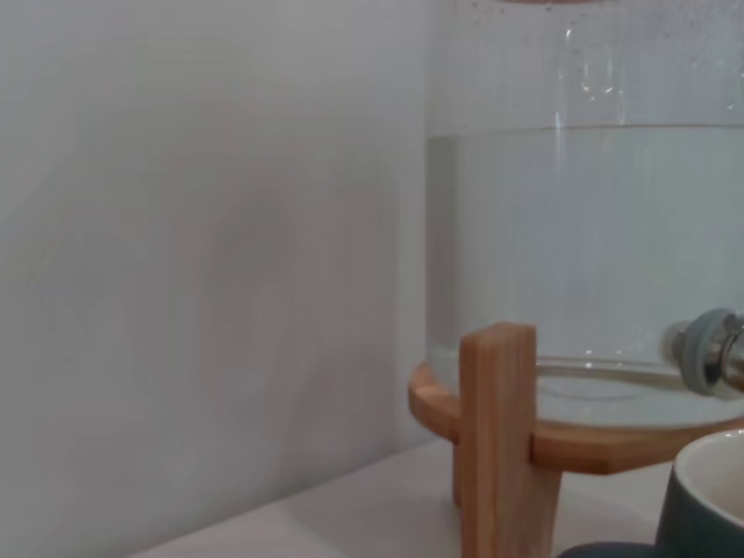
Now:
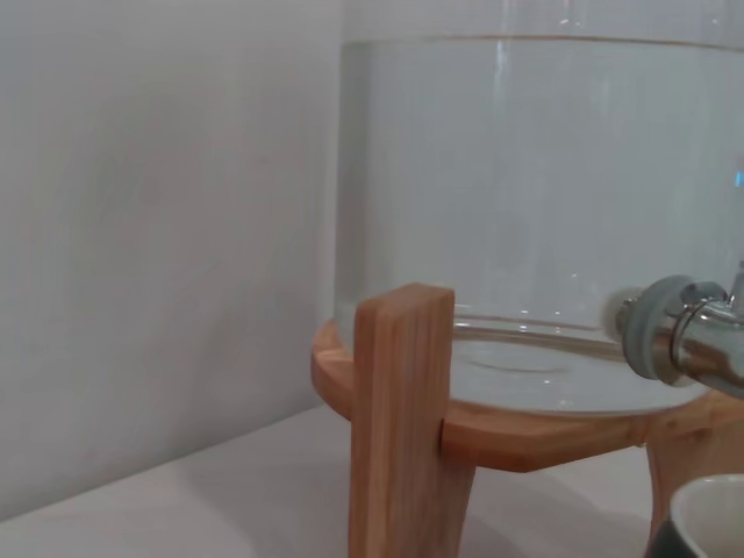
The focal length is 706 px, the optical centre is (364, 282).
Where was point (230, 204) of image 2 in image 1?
[320, 272]
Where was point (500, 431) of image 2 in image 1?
[581, 441]
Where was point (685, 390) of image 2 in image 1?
[735, 403]
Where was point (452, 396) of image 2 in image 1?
[538, 416]
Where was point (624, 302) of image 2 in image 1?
[677, 334]
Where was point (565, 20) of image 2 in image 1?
[610, 112]
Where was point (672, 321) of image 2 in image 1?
[718, 346]
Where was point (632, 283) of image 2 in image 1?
[682, 316]
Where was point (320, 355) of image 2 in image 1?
[418, 390]
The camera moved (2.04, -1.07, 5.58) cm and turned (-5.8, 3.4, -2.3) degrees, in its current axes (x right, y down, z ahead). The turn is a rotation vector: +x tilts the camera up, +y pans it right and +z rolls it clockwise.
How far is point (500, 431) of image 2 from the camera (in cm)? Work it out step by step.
Same point in image 1: (581, 441)
Lens distortion: small
Without the rotation = (581, 441) rotated by (5.8, -3.4, 2.3) degrees = (528, 373)
Disparity in y = 373 - 431 = -58 px
Pixels from centre = 373 - 282 = 91 px
Depth = (focal length * move down - pixels from centre * move ahead) / disparity = (706 * (-1.07) - 91 * 5.58) / (-58) = (-755.42 - 507.78) / (-58) = -1263.2 / (-58) = 21.8 cm
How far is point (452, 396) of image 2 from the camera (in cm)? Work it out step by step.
Same point in image 1: (538, 416)
Lens distortion: small
Without the rotation = (538, 416) rotated by (5.8, -3.4, 2.3) degrees = (488, 348)
Disparity in y = 348 - 396 = -48 px
Pixels from centre = 348 - 282 = 66 px
Depth = (focal length * move down - pixels from centre * move ahead) / disparity = (706 * (-1.07) - 66 * 5.58) / (-48) = (-755.42 - 368.28) / (-48) = -1123.7 / (-48) = 23.4 cm
